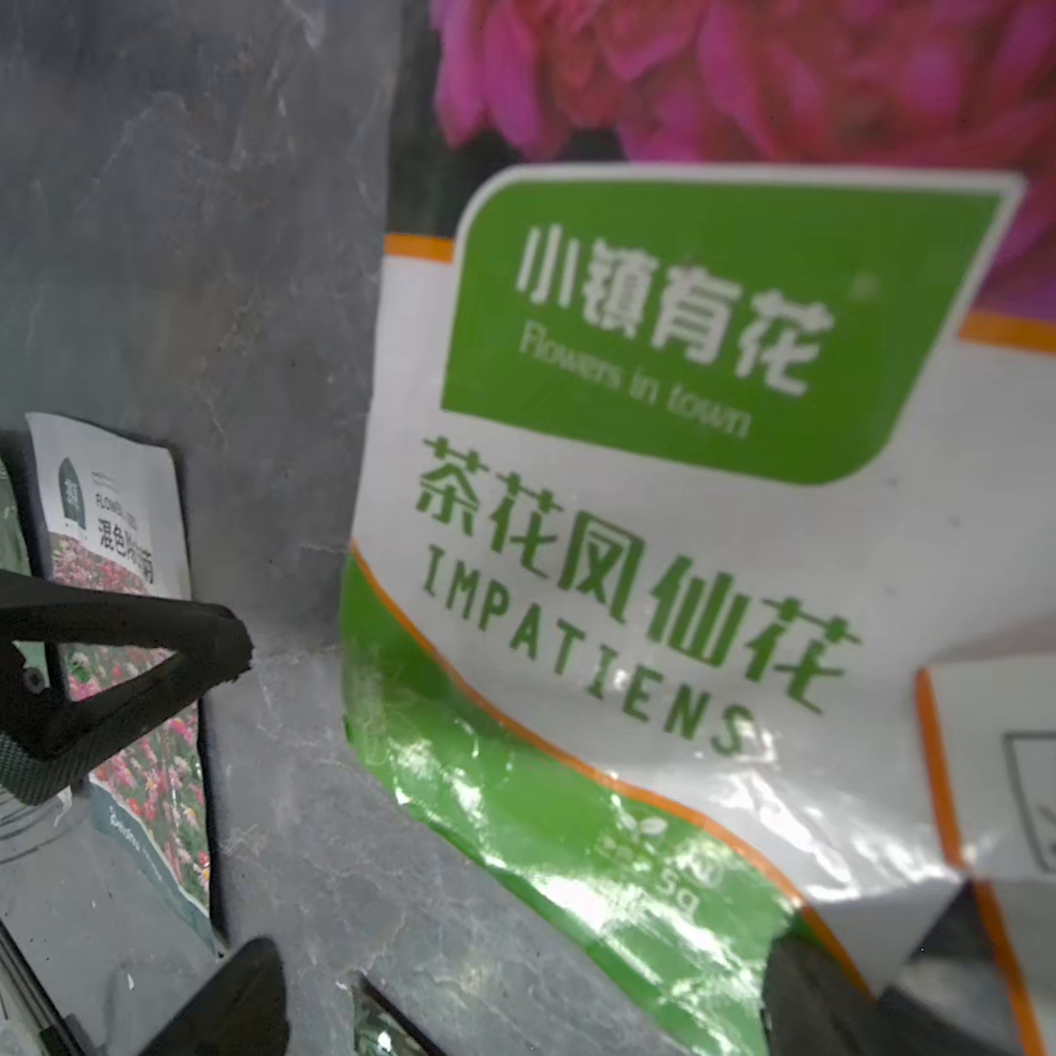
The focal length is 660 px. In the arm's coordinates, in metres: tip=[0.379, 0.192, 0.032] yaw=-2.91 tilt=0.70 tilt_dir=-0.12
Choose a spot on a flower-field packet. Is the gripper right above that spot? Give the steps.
Flower-field packet: pixel (105, 479)
Where the gripper would land: (615, 888)
Error right in the picture ≈ -0.203 m
Error up in the picture ≈ 0.052 m
Picture right, in the arm's axes = (cos(yaw), sin(yaw)) = (cos(-2.91), sin(-2.91)) = (-0.973, -0.230)
Picture up, in the arm's axes = (-sin(yaw), cos(yaw)) = (0.230, -0.973)
Move = error right × picture right + error up × picture up = -0.203 × (-0.973, -0.230) + 0.052 × (0.230, -0.973) = (0.209, -0.004) m
Goal = tip + move = (0.379, 0.192) + (0.209, -0.004) = (0.588, 0.188) m
Length of the move = √(0.209² + (-0.004)²) = 0.209 m
Lined up (within 0.02 m)? 0.209 ≥ 0.02, so no
